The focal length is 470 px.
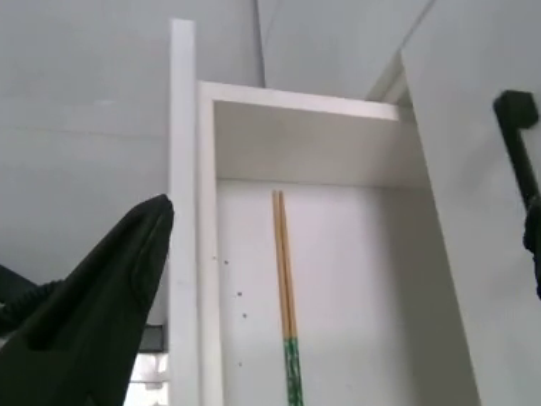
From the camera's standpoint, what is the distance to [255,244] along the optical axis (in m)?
0.48

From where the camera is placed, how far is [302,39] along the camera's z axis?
75.4cm

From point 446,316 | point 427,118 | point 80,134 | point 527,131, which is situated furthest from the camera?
point 80,134

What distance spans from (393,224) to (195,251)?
0.30 metres

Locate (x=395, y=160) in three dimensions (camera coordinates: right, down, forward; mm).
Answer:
(134, -46, 494)

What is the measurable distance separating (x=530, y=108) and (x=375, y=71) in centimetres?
24.2

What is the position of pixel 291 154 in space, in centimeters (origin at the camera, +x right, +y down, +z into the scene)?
(2.2, -4.8, 47.4)

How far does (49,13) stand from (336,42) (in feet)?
2.29

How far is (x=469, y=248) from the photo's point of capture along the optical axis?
319mm

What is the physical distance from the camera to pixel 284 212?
0.50 metres

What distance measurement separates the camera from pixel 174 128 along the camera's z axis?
12.72 inches

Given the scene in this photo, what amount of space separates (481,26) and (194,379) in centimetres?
29.7

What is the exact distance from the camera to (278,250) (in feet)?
1.58

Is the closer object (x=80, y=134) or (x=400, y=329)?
(x=400, y=329)

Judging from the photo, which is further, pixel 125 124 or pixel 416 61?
pixel 125 124

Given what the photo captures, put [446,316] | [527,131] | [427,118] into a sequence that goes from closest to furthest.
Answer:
[527,131] → [427,118] → [446,316]

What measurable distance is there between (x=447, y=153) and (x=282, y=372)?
248 millimetres

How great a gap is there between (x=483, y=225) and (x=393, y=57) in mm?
208

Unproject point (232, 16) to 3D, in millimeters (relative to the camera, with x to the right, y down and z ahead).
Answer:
(-82, -416, 1073)

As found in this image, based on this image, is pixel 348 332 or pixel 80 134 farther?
pixel 80 134

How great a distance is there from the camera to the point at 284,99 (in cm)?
41.2

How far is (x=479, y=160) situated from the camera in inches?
12.31

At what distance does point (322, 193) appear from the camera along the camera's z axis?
523 millimetres
